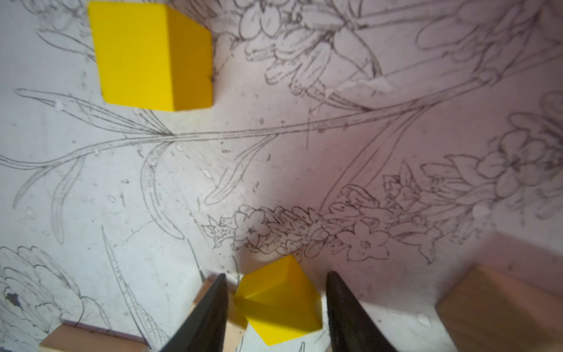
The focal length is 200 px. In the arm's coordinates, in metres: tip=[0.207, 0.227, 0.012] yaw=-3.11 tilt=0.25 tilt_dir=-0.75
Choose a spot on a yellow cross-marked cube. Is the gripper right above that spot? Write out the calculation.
Yellow cross-marked cube: at (276, 296)
Where the gripper would land: (277, 285)
Error right in the image ≈ 0.001 m
Error up in the image ≈ 0.003 m
Image right, in the arm's axes = (cos(yaw), sin(yaw)) = (cos(-3.11), sin(-3.11)) = (-1.000, -0.032)
Image up, in the arm's axes = (-sin(yaw), cos(yaw)) = (0.032, -1.000)
Move = error right * image right + error up * image up = 0.001 * (-1.000, -0.032) + 0.003 * (0.032, -1.000) = (-0.001, -0.003) m
New position = tip + move = (0.207, 0.227) + (-0.001, -0.003) = (0.206, 0.224) m
Length of the move = sqrt((-0.001)^2 + (-0.003)^2) = 0.003 m
Lined up (within 0.02 m)? 0.003 < 0.02, so yes
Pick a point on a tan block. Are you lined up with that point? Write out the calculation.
Tan block: at (69, 339)
Where the gripper would land: (277, 285)
Error right in the image ≈ -0.152 m
Error up in the image ≈ -0.073 m
Image right, in the arm's axes = (cos(yaw), sin(yaw)) = (cos(-3.11), sin(-3.11)) = (-1.000, -0.032)
Image up, in the arm's axes = (-sin(yaw), cos(yaw)) = (0.032, -1.000)
Move = error right * image right + error up * image up = -0.152 * (-1.000, -0.032) + (-0.073) * (0.032, -1.000) = (0.150, 0.078) m
New position = tip + move = (0.207, 0.227) + (0.150, 0.078) = (0.357, 0.305) m
Length of the move = sqrt(0.150^2 + 0.078^2) = 0.169 m
Lined up (within 0.02 m)? 0.169 >= 0.02, so no
